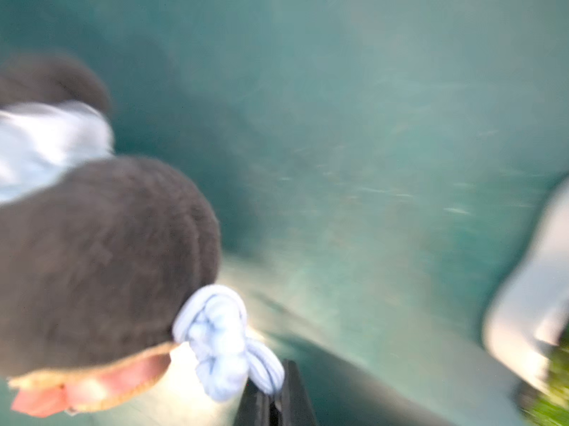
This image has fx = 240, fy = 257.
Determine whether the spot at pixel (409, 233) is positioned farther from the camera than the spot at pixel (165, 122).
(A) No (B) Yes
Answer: B
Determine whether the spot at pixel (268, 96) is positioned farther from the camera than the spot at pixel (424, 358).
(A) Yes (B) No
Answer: B
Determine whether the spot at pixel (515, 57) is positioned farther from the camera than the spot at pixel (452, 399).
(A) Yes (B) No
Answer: B
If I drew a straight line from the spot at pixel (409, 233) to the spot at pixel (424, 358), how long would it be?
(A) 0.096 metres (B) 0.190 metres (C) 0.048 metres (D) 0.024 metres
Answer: A
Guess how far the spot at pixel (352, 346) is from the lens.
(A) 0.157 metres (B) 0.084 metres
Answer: A
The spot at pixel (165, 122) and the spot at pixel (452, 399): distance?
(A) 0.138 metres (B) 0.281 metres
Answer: B
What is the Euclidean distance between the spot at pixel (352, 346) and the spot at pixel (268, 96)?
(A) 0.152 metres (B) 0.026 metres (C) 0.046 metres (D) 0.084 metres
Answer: A
